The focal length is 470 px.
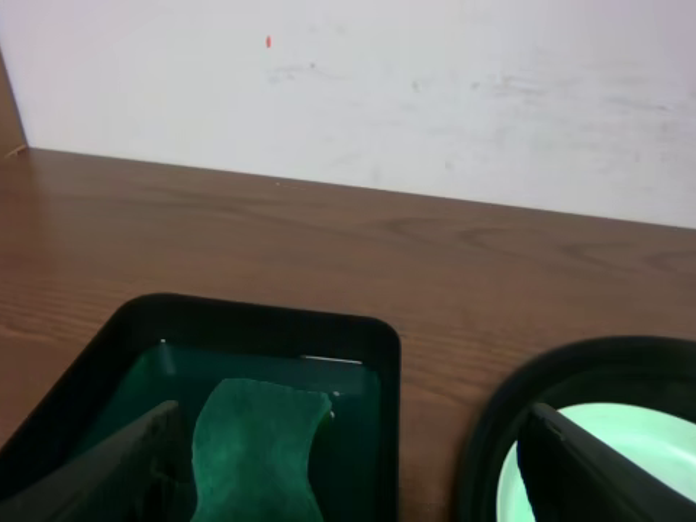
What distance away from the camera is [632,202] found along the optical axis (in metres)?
0.593

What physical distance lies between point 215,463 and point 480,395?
7.05 inches

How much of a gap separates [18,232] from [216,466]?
0.370 metres

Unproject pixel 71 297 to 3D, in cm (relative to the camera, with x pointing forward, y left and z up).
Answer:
(38.3, 22.4, -3.0)

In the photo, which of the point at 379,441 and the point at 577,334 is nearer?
the point at 379,441

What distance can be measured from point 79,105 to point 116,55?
93 mm

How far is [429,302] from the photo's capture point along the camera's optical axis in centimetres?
41.0

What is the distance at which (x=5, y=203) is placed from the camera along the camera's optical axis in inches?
20.34

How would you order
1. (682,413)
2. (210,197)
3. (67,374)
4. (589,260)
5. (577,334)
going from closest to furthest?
(67,374) → (682,413) → (577,334) → (589,260) → (210,197)

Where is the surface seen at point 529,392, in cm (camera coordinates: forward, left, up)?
(30.8, -12.1, -8.7)

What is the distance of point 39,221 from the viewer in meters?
0.487

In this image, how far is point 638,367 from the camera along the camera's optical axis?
13.42 inches

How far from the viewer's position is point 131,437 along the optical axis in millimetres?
75

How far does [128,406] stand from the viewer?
290 mm

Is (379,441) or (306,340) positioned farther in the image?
(306,340)

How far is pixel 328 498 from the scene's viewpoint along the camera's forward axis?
0.248 m

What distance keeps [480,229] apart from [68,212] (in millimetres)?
451
